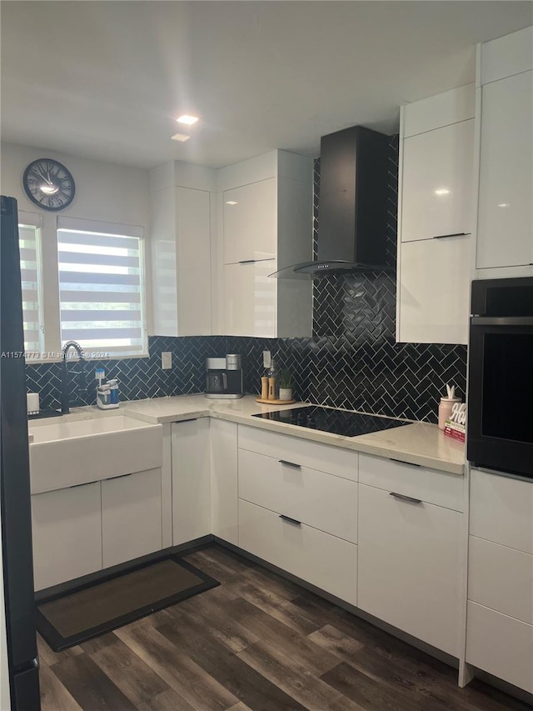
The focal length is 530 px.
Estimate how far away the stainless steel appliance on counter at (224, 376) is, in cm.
373.2
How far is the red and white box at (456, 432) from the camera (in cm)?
243.2
